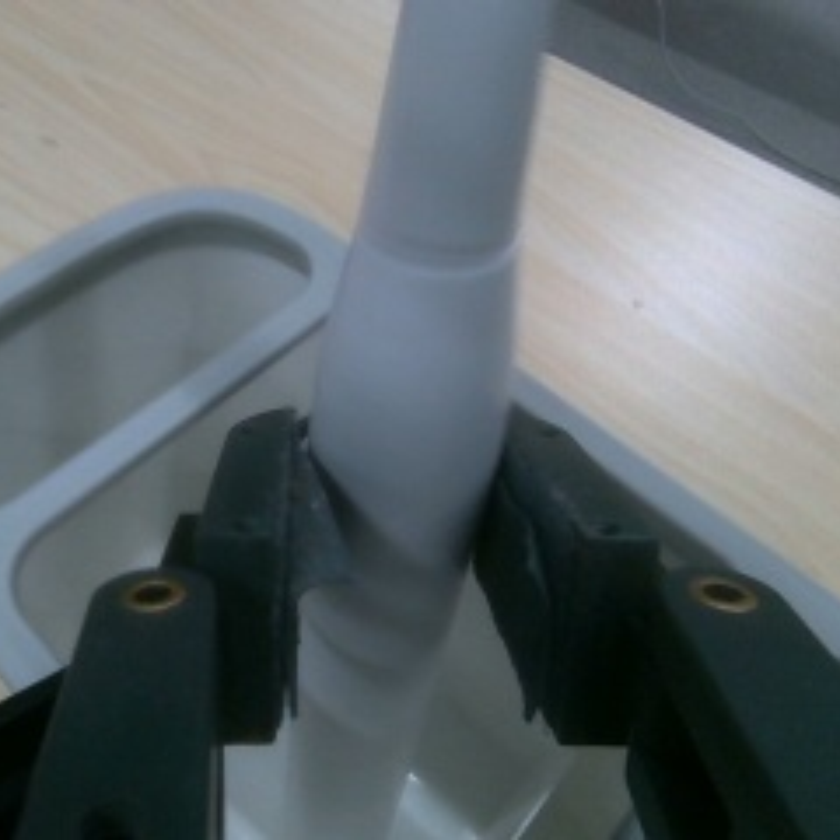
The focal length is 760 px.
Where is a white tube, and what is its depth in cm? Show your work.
Position in the image: (418, 344)
Edge pixels: (317, 406), (501, 427)
Size in the image = √((501 − 317)² + (427 − 406)²) = 185 px
True size ≈ 2.1 cm
Depth = focal length × true size ÷ size in the image = 760 × 2.1 ÷ 185 = 8.6 cm
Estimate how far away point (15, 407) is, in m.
0.12
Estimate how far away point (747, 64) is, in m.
1.49
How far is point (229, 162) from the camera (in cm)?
29.7
